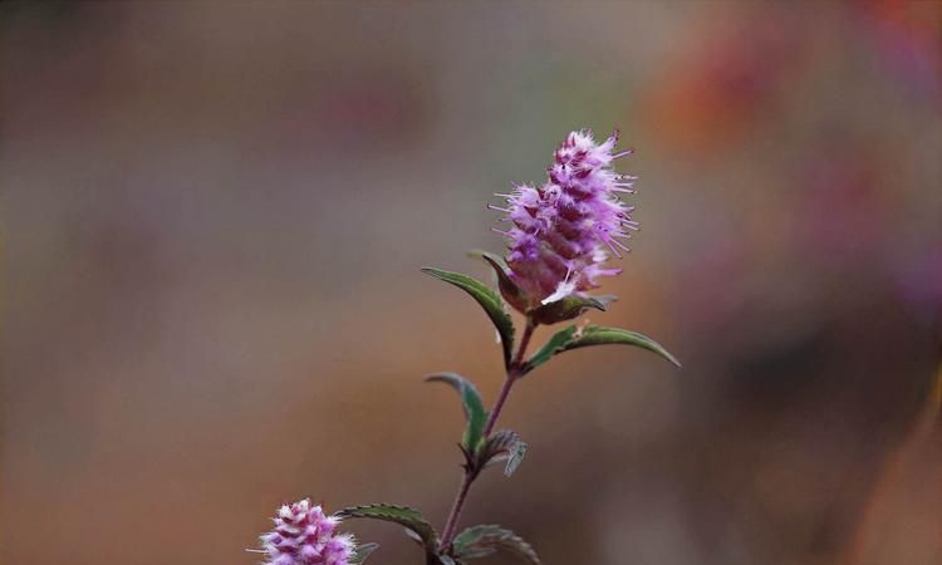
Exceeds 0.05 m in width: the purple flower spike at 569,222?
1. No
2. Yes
1. No
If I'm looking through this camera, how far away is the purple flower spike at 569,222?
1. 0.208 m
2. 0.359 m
1. 0.208 m
